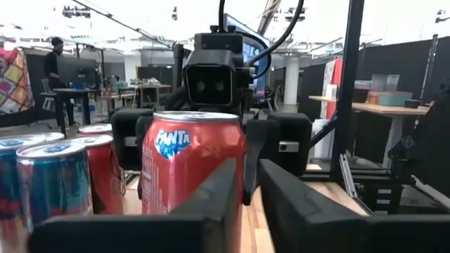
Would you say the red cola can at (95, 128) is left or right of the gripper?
left
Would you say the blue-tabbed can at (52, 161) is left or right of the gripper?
left
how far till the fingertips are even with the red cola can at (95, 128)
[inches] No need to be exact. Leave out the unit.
9
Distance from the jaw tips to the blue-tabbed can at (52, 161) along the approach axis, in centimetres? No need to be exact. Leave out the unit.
7
